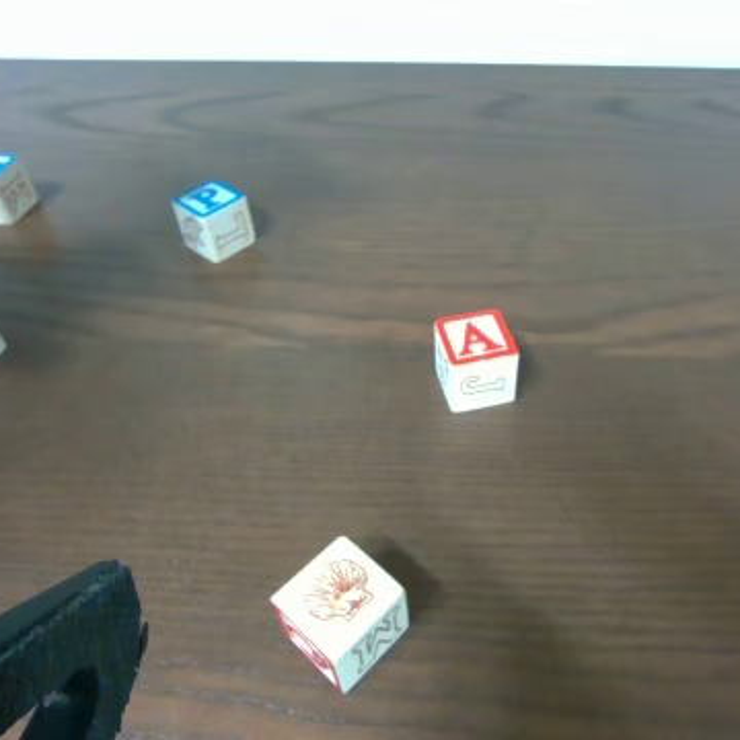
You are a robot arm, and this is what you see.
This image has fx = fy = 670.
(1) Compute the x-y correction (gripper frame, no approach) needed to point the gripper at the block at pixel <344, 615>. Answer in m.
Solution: 0.034 left; 0.080 down
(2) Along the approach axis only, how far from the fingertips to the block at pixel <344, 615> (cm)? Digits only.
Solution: 7.9
